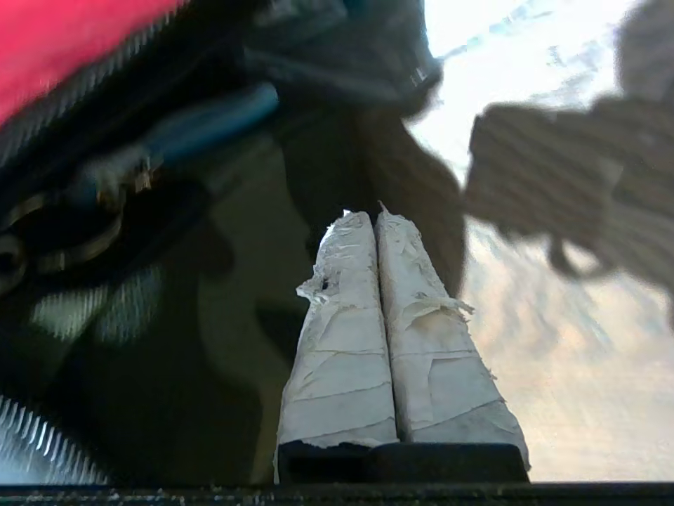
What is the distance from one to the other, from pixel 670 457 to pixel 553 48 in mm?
214

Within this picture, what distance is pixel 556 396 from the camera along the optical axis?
0.799ft

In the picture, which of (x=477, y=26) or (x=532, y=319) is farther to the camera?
(x=532, y=319)

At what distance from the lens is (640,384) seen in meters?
0.220

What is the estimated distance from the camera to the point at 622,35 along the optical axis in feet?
0.530

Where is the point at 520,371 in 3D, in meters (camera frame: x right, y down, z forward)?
(0.100, 0.065, 0.245)

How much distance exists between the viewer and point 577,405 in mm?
241

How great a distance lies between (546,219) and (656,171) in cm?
4.4

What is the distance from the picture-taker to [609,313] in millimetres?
210

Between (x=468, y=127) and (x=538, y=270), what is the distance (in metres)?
0.076

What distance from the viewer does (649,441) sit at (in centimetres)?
23.4

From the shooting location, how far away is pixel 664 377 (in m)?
0.213

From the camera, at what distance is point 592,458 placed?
0.830 ft

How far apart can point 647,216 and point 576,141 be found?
0.140 ft

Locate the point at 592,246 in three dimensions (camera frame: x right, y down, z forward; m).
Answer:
(0.113, -0.003, 0.199)

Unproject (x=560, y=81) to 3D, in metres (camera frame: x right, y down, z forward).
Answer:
(0.088, -0.068, 0.177)

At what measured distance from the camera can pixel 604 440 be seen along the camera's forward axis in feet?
0.802

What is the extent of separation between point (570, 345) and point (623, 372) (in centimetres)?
2.7

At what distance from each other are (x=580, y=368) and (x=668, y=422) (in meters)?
0.049
